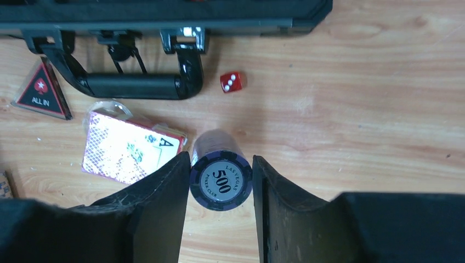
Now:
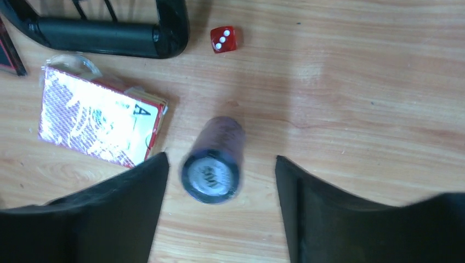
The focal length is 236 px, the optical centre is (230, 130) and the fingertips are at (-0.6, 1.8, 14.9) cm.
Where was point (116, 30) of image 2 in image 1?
[146, 81]
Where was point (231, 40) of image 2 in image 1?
[237, 82]
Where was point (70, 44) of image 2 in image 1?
[110, 93]
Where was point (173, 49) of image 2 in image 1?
[189, 91]
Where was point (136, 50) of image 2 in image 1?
[161, 95]
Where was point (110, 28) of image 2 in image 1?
[141, 79]
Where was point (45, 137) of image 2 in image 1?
[88, 169]
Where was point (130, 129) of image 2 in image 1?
[157, 158]
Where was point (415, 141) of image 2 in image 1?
[402, 156]
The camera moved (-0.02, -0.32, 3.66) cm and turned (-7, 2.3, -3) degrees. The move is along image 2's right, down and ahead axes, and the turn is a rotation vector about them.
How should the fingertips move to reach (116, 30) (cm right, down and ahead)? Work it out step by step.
Match in image 1: (146, 81)
Lens distortion: small
With the camera's turn undone = (146, 81) rotated by (7, -2.3, 3) degrees = (136, 44)
Parallax in x = 136 − 116 = 20 px
Pixels from centre = 136 − 230 = -94 px
Depth = (focal length × move right − pixels from centre × move ahead) ÷ parallax = (236 × (-0.02) − (-94) × 3.66) ÷ 20 = (-4.72 − (-344.04)) ÷ 20 = 339.32 ÷ 20 = 17.0 cm
Right of the camera = (x − centre x) × depth ÷ focal length = (116 − 230) × 17.0 ÷ 236 = -8.2 cm
Down from the camera = (y − centre y) × depth ÷ focal length = (30 − 130) × 17.0 ÷ 236 = -7.2 cm
From the fingertips = (right, down, depth) − fingertips = (-8.2, -7.2, 17.0) − (-0.6, 1.8, 14.9) = (-7.6, -9.0, 2.1) cm
Would closing now pinch that exact spot? no
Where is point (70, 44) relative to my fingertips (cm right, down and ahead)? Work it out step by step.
Match in image 1: (110, 93)
Lens distortion: small
With the camera's turn undone = (110, 93) rotated by (7, -2.3, 3) degrees = (97, 55)
Parallax in x = 97 − 70 = 27 px
Pixels from centre = 97 − 230 = -133 px
Depth = (focal length × move right − pixels from centre × move ahead) ÷ parallax = (236 × (-0.02) − (-133) × 3.66) ÷ 27 = (-4.72 − (-486.78)) ÷ 27 = 482.06 ÷ 27 = 17.9 cm
Right of the camera ≈ -12.3 cm
Down from the camera ≈ -6.6 cm
From the fingertips = (right, down, depth) − fingertips = (-12.3, -6.6, 17.9) − (-0.6, 1.8, 14.9) = (-11.7, -8.4, 3.0) cm
Would closing now pinch that exact spot? no
